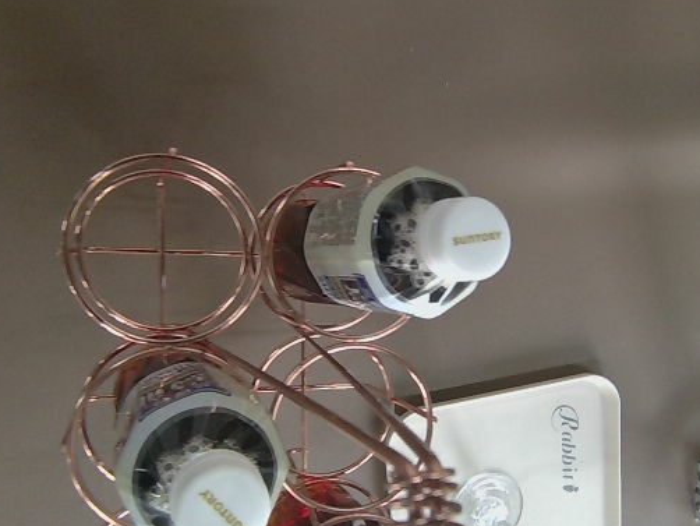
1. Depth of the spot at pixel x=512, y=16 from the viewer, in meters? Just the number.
0.497
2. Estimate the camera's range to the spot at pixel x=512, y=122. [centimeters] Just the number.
50.8
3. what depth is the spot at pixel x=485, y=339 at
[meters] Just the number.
0.527
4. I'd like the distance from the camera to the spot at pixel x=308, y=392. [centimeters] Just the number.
49.1
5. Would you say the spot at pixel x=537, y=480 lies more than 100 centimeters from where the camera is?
nope
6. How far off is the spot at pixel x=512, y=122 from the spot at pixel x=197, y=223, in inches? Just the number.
10.0
